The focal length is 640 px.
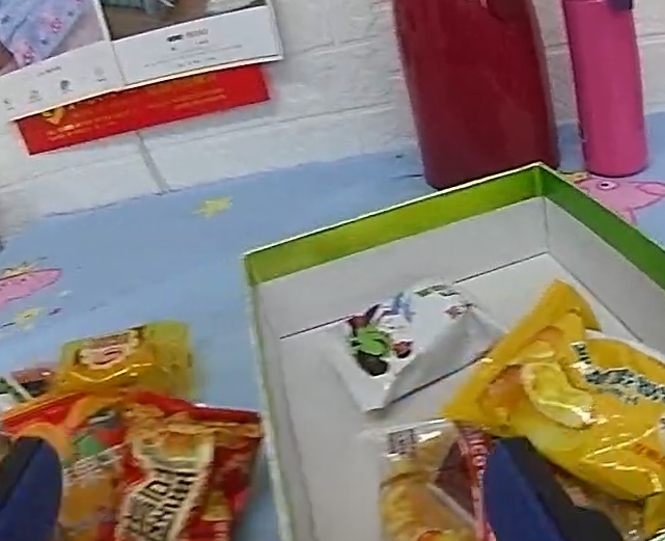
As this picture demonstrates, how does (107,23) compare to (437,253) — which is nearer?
(437,253)

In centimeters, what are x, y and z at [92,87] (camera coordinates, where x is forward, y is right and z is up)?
(71.0, -28.5, 22.2)

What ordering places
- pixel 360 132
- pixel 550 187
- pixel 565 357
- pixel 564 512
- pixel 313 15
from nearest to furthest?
pixel 564 512, pixel 565 357, pixel 550 187, pixel 313 15, pixel 360 132

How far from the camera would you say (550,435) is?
234 millimetres

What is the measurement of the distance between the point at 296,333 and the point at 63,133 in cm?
51.4

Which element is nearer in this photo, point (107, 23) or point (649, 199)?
point (649, 199)

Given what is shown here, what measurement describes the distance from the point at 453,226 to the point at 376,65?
309mm

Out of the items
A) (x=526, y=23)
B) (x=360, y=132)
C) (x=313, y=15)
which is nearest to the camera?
(x=526, y=23)

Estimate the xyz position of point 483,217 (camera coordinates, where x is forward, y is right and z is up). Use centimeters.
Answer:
(42.2, 10.2, 3.6)

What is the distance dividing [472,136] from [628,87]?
0.485 feet

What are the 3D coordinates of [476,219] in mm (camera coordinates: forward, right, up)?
(422, 97, 34)

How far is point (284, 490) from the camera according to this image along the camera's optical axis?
0.750ft

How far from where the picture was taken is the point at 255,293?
39.0cm

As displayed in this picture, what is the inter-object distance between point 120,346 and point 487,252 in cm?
25.6

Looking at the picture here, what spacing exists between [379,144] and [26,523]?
2.144 feet

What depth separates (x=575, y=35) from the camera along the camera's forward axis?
0.49 meters

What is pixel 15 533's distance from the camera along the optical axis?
8.4 cm

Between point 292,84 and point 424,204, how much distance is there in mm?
339

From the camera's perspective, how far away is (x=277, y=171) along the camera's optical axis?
2.446 ft

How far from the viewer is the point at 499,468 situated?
108mm

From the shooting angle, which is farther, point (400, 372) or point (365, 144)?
point (365, 144)

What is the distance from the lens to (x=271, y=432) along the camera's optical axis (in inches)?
9.91

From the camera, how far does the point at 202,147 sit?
75.0 centimetres
